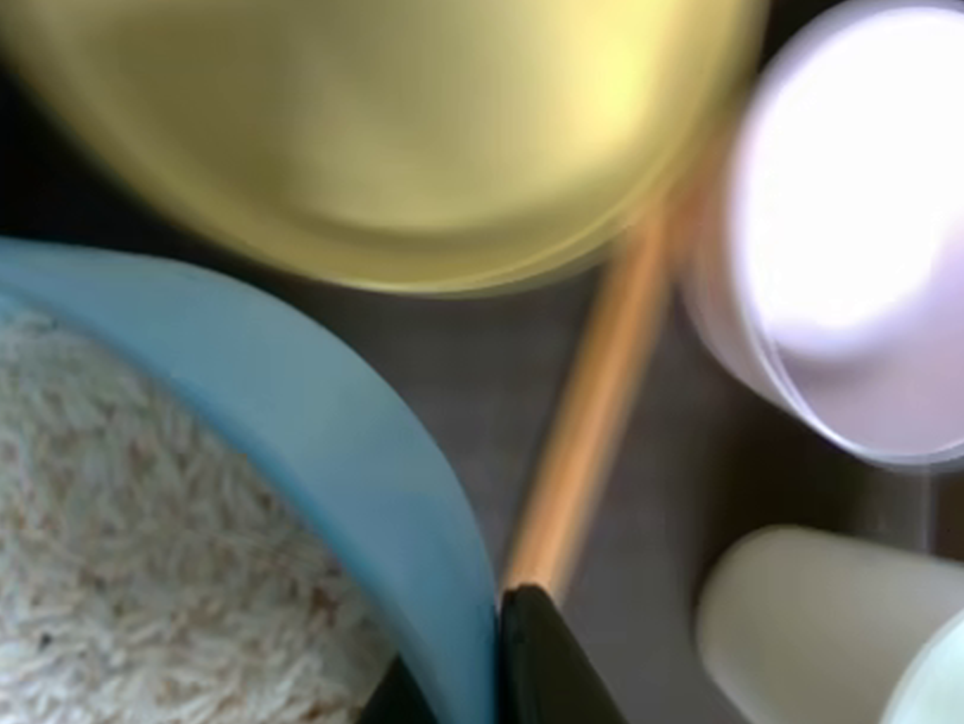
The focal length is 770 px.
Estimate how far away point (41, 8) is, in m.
0.173
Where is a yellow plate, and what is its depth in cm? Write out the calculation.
Location: (404, 100)
Edges: (51, 106), (725, 106)
Apparent size = 725 − 51 = 674 px
Real size ≈ 16.8 cm
Depth = focal length × real size / apparent size = 770 × 16.8 / 674 = 19.2 cm
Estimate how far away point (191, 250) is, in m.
0.188
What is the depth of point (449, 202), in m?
0.207
